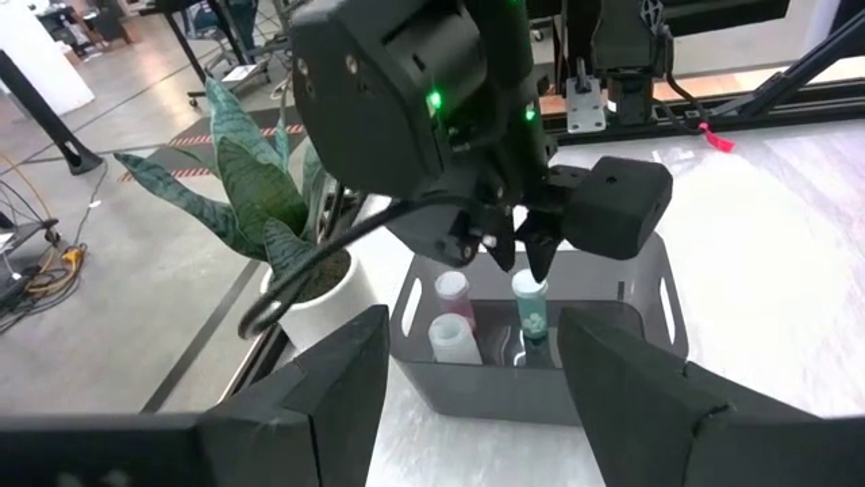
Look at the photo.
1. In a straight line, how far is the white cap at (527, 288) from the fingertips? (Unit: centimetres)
Approx. 24.5 cm
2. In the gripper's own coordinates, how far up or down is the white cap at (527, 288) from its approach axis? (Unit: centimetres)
9.3 cm down
